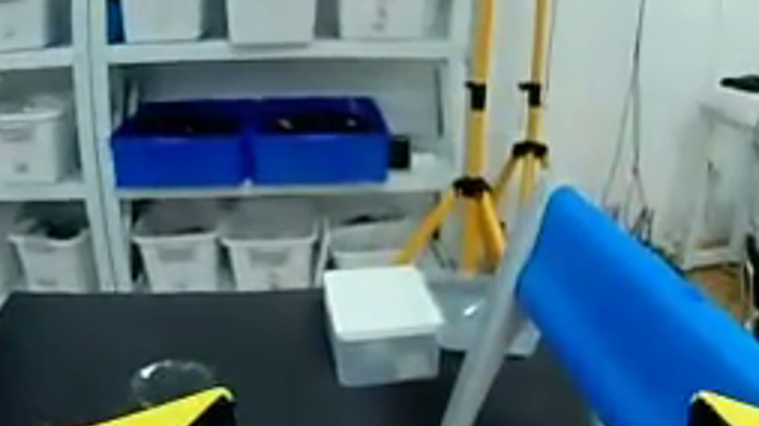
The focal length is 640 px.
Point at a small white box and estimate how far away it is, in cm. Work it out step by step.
Location: (382, 316)
Edges: (330, 331), (438, 319)
Size in pixels = √((438 − 330)² + (331 − 319)²) = 109 px
True size ≈ 10.2 cm
Distance from the camera = focal length × true size / size in pixels = 640 × 10.2 / 109 = 59.9 cm
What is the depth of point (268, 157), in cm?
177.2
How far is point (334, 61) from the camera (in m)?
2.330
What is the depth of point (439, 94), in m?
2.395
